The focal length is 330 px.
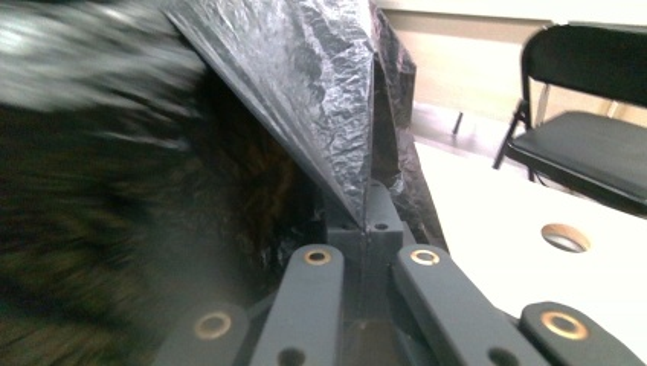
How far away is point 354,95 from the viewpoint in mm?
94

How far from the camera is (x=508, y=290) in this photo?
1.035 ft

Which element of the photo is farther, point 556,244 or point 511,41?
point 511,41

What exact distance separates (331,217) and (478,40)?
1655mm

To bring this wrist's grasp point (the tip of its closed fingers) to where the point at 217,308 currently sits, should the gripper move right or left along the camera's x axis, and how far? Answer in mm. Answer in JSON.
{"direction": "left", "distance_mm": 27}

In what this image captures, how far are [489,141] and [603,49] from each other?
1.096 metres

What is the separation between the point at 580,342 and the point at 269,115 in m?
0.075

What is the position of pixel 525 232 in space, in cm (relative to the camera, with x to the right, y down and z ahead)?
(23.1, 5.7, 37.5)

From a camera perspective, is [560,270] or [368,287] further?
[560,270]

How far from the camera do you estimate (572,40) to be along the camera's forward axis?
0.768 metres

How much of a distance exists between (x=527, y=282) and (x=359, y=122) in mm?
318

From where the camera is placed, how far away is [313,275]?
6.5cm

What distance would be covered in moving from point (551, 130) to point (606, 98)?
0.850 ft

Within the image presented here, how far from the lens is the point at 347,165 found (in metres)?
0.088

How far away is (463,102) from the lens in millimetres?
1647

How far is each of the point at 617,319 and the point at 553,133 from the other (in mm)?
929

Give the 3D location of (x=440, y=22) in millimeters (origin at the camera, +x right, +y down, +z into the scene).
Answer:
(543, -743, 1526)

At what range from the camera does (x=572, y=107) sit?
1245mm

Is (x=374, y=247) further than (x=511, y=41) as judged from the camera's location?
No

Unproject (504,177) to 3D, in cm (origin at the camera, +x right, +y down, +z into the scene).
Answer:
(25.5, -0.7, 46.5)

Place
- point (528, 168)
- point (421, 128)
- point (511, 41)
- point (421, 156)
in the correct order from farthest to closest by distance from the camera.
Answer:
1. point (421, 128)
2. point (511, 41)
3. point (528, 168)
4. point (421, 156)

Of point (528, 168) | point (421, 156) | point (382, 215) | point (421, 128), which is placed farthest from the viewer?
point (421, 128)

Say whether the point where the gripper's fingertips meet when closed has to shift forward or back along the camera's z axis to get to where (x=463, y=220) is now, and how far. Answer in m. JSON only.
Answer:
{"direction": "forward", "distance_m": 0.287}

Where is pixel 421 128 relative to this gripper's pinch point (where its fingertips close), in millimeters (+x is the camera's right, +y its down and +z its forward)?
(588, -331, 1889)

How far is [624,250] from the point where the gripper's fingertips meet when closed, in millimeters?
391

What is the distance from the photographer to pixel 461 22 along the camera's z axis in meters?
1.461

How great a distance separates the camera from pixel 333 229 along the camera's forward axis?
8.2 centimetres
